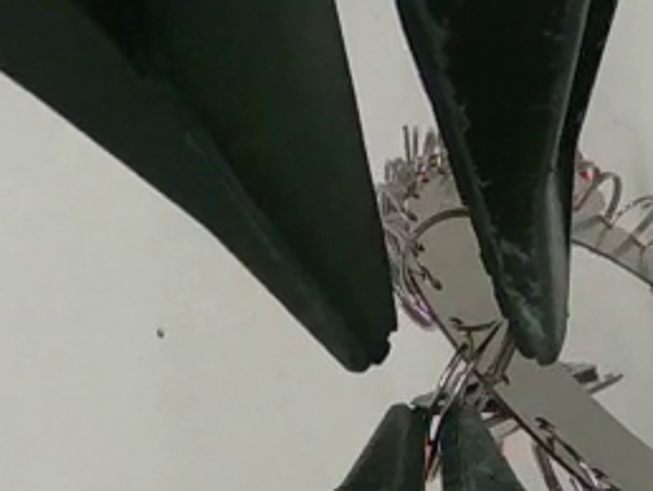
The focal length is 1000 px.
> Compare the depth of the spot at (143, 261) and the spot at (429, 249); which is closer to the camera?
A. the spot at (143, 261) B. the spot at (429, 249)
B
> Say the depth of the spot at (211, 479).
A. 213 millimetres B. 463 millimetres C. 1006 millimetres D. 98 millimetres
B
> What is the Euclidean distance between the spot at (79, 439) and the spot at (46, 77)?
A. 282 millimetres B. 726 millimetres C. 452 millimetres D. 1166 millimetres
C
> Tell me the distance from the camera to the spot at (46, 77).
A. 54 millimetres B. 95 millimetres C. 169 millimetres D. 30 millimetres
B
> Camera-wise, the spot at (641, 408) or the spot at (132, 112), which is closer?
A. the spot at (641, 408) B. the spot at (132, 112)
B
